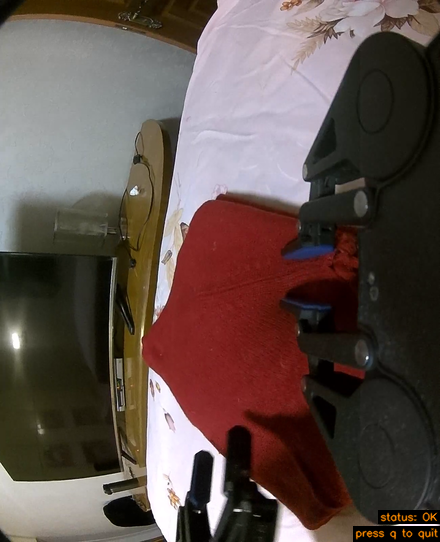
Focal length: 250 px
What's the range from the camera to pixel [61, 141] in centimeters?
71.5 cm
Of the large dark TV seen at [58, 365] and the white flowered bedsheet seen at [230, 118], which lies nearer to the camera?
the white flowered bedsheet
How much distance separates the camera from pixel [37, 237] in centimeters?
77.6 cm
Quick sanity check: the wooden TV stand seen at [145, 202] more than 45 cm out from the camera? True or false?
true
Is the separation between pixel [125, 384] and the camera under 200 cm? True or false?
true
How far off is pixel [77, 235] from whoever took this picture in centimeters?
75.8 cm
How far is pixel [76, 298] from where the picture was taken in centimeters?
71.3 cm
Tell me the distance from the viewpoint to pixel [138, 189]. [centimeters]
78.4 cm
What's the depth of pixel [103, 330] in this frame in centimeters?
80.0 cm
